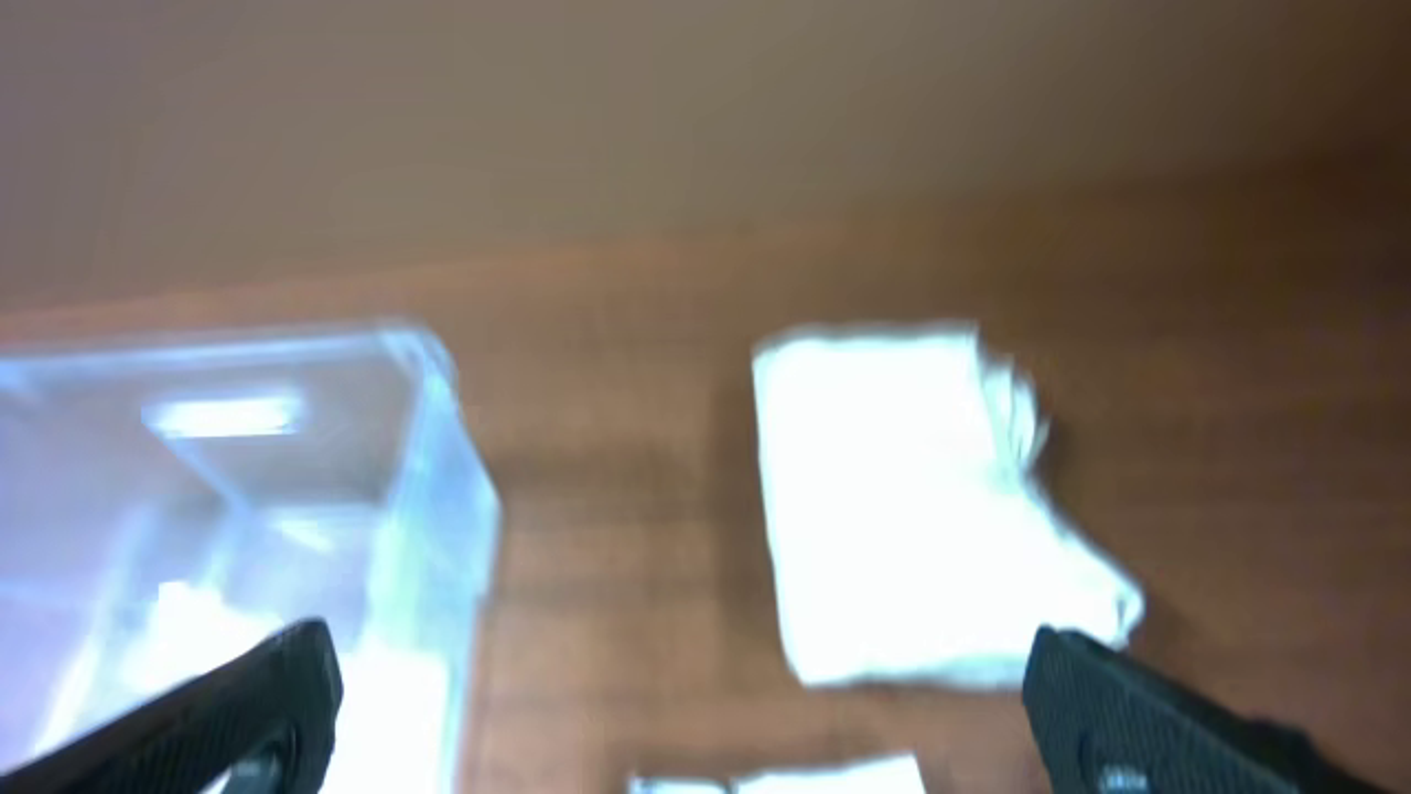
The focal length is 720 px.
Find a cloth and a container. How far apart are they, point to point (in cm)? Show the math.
Cloth: at (933, 561), depth ~ 33.7 cm
Container: at (248, 492), depth ~ 44.5 cm
Gap in the image plane ~ 39.4 cm
Depth gap = 44.5 - 33.7 = 10.8 cm
Total distance = sqrt(gap in the image plane**2 + depth gap**2) = sqrt(39.4**2 + 10.8**2) = 40.9 cm
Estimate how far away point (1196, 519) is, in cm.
39.8
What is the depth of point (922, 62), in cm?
40.7
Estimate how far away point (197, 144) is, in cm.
44.0
